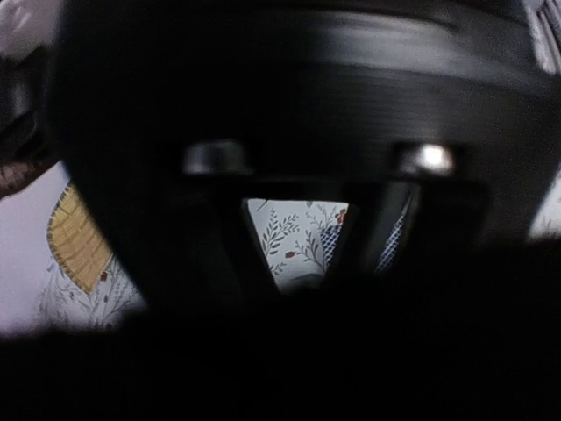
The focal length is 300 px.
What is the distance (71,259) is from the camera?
367mm

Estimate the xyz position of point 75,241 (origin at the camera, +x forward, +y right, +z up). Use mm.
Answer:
(395, -319, -55)

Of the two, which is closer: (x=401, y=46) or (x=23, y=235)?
(x=401, y=46)

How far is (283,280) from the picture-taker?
277 mm

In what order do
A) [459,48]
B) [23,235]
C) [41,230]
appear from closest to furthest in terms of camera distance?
[459,48] < [23,235] < [41,230]

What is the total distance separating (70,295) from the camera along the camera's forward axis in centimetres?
37.4

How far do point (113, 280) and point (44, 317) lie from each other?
0.21 metres

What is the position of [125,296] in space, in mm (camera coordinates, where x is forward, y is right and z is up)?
(335, -194, -114)

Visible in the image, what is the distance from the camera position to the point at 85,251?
0.37 metres

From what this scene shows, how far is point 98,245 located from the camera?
1.194ft

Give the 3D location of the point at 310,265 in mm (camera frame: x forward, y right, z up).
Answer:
(274, 30, -54)

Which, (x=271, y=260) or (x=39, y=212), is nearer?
(x=271, y=260)

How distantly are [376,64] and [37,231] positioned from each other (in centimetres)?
57.1

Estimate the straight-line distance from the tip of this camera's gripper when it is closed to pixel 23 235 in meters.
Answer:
0.52

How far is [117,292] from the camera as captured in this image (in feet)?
1.12

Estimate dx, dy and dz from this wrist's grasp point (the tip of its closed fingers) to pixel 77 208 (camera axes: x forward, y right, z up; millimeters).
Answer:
(336, -341, 49)

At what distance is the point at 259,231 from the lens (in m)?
0.31

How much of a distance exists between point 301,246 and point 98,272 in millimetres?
263

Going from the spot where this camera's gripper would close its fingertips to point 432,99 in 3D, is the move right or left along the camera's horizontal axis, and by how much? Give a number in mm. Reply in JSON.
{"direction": "right", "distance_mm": 19}

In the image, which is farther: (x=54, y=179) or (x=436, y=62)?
(x=54, y=179)

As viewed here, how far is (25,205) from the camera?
376 mm

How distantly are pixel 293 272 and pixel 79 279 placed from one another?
0.958 feet

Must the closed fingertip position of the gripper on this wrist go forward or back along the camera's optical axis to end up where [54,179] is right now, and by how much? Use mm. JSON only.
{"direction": "forward", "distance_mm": 324}

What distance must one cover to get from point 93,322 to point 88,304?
29mm

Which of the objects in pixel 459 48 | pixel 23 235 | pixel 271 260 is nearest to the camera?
pixel 459 48

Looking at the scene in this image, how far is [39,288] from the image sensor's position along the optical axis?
16.22 inches

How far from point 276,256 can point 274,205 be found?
2.17 inches
